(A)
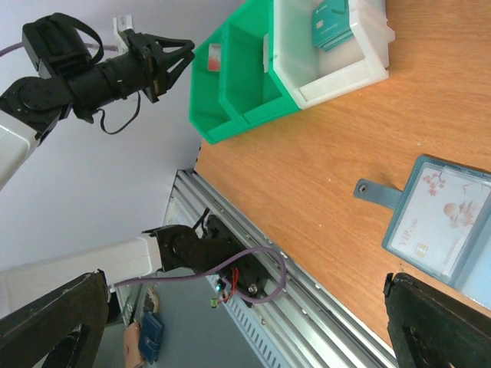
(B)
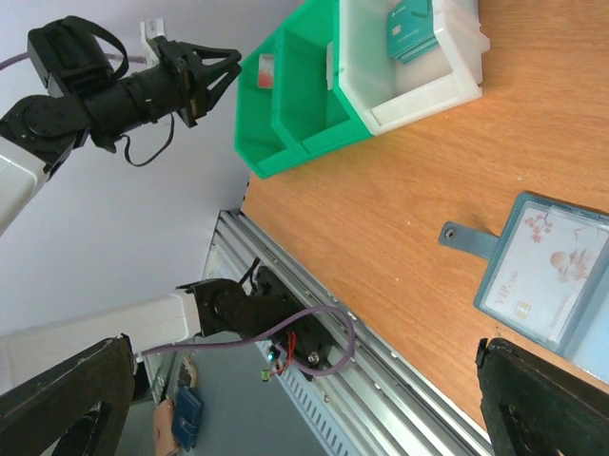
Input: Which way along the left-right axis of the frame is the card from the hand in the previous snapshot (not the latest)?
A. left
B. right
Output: B
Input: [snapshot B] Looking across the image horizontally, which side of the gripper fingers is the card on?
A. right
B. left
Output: A
